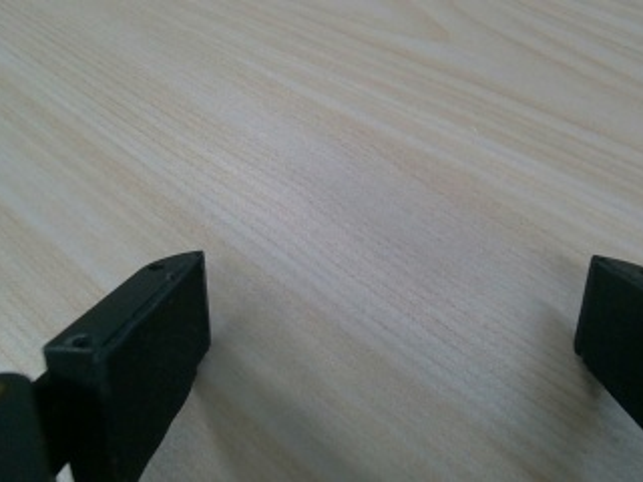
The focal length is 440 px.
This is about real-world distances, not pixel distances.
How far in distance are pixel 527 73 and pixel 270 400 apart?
12.8 cm

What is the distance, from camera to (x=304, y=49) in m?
0.15

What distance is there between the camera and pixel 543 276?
0.349 feet

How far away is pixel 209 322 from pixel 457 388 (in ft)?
0.20

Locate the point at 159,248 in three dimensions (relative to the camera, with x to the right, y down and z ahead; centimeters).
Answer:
(-4.2, 0.2, 11.7)

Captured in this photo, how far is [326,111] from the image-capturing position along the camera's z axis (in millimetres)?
136

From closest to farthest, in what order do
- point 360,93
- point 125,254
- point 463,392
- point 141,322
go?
1. point 141,322
2. point 463,392
3. point 125,254
4. point 360,93

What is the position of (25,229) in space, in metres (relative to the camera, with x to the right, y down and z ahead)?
(-0.080, -0.003, 0.123)

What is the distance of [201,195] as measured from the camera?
0.12 meters

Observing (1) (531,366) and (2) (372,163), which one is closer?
(1) (531,366)

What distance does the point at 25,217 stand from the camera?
4.89 inches

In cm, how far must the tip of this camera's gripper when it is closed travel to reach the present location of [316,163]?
3.7

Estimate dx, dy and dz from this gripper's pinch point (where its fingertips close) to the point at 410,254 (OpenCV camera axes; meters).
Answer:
(0.007, -0.003, 0.000)

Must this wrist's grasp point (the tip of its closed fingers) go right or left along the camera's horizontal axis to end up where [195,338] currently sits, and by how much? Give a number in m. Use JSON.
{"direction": "left", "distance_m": 0.039}

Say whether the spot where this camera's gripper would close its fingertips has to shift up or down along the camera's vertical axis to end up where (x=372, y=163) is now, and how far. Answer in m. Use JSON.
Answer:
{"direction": "up", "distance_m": 0.029}

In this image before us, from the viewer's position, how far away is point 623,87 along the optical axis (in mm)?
134

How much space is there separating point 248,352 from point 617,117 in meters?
0.13

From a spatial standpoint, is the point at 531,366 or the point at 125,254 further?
the point at 125,254

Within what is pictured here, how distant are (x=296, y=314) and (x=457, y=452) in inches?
1.84

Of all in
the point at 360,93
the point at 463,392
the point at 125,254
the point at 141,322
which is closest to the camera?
the point at 141,322

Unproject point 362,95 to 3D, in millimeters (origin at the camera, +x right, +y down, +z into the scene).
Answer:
(13, -46, 138)

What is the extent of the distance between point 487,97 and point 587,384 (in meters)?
0.09

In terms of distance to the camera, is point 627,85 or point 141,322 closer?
point 141,322

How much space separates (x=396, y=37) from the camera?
0.15m

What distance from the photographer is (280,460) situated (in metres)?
0.09

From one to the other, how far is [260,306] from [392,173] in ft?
0.17

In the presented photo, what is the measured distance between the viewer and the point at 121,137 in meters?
0.14
